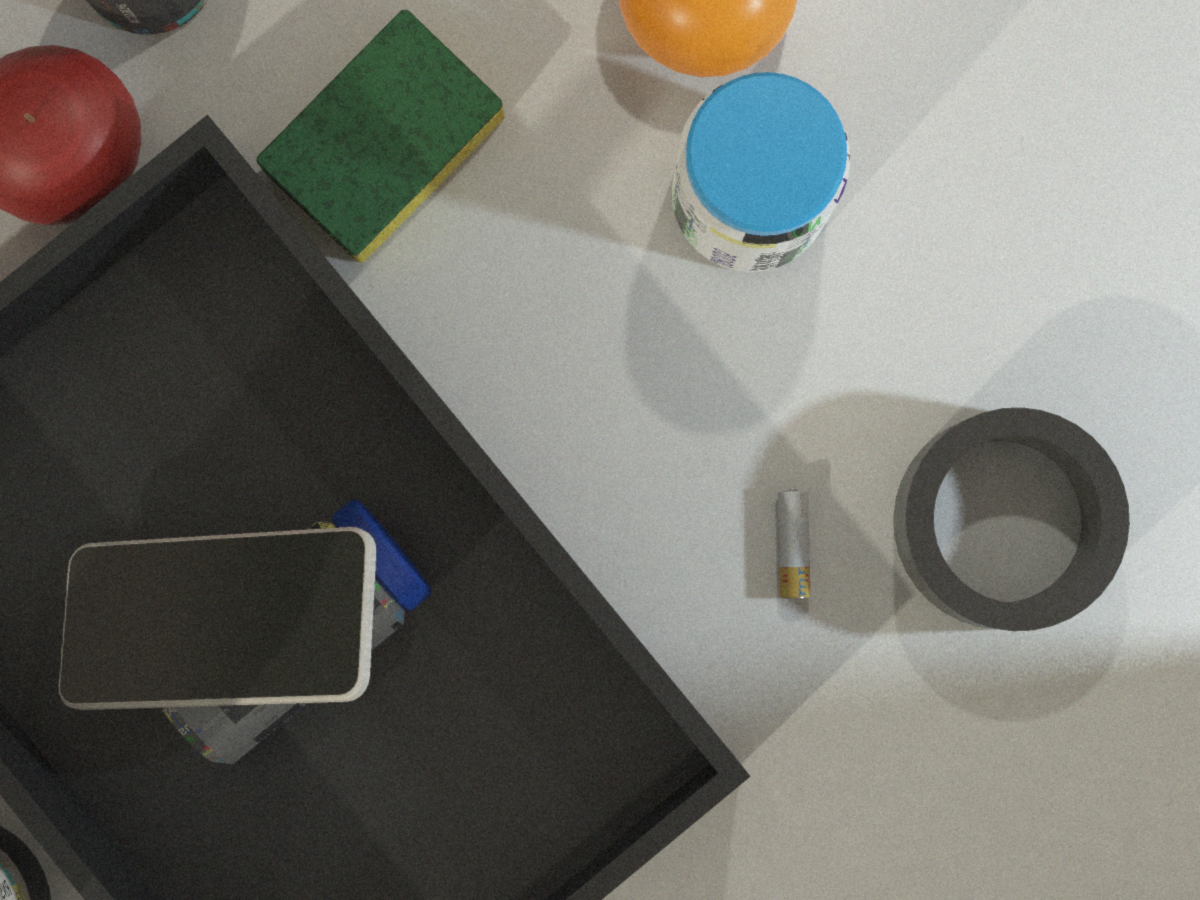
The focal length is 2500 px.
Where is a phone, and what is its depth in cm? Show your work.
Pixel: (219, 620)
Edge pixels: (214, 536), (220, 705)
Size in the image = √((220 - 214)² + (705 - 536)²) = 169 px
Real size ≈ 7.6 cm
Depth = focal length × real size / size in the image = 2500 × 7.6 / 169 = 112.4 cm
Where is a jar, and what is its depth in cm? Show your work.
Pixel: (759, 171)
Edge pixels: (682, 133), (833, 209)
Size in the image = √((833 - 682)² + (209 - 133)²) = 169 px
Real size ≈ 7.2 cm
Depth = focal length × real size / size in the image = 2500 × 7.2 / 169 = 106.5 cm
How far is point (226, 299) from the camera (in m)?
1.181
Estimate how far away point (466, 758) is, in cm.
116.9
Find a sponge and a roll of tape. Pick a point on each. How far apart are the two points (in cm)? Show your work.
Sponge: pixel (382, 136), depth ≈ 115.4 cm
Roll of tape: pixel (1089, 489), depth ≈ 114.4 cm
Difference in the image plane ≈ 36.3 cm
Depth difference = 115.4 - 114.4 = 1.0 cm
Distance = √(difference in the image plane² + depth difference²) = √(36.3² + 1.0²) = 36.3 cm
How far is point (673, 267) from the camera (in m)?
1.185
